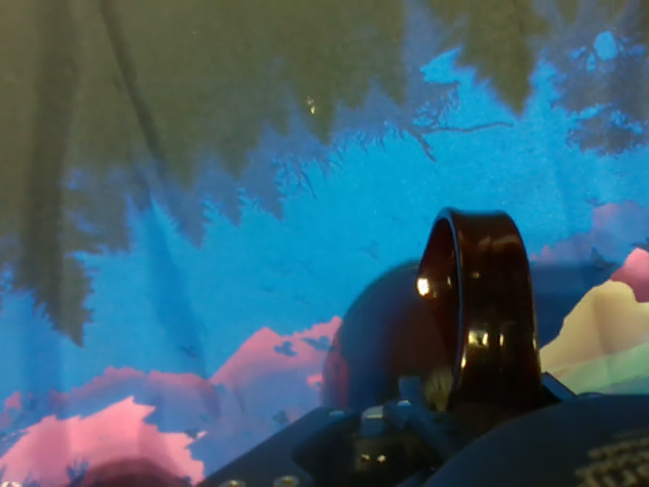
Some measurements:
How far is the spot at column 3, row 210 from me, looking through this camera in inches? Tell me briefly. I'd say 14.2 in.
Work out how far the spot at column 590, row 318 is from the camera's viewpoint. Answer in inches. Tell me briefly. The camera is 13.4 in from the spot at column 590, row 318.
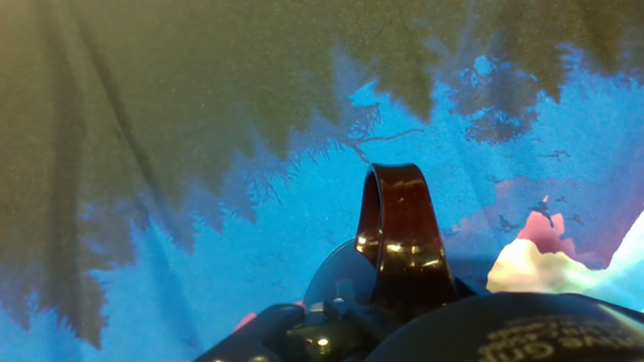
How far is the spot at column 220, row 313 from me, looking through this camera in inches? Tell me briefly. I'd say 12.6 in.
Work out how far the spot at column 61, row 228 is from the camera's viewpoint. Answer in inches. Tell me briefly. The camera is 12.5 in from the spot at column 61, row 228.
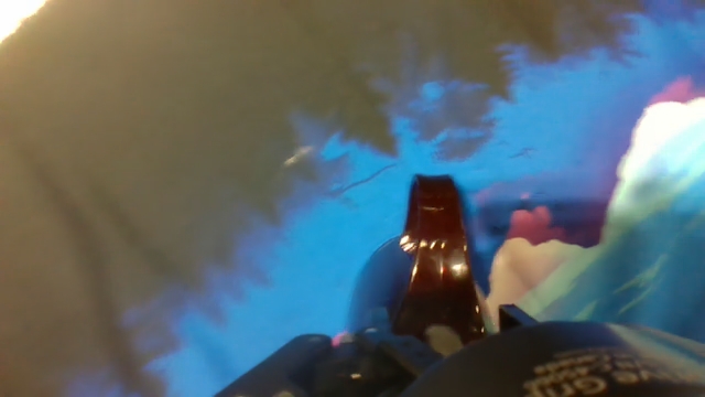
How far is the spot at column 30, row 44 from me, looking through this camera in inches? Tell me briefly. I'd say 15.1 in.
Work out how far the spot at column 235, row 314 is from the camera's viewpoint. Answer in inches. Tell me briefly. The camera is 15.7 in from the spot at column 235, row 314.
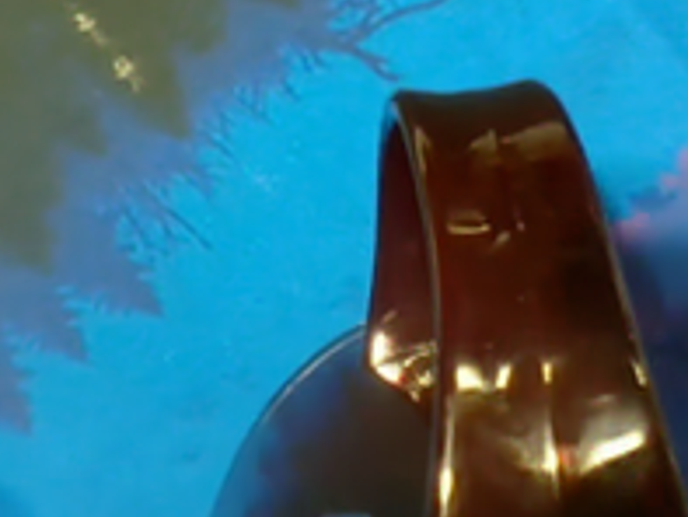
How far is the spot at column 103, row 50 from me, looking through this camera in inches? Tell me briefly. I'd say 17.0 in.
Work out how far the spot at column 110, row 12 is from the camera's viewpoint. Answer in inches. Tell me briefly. The camera is 16.9 in from the spot at column 110, row 12.
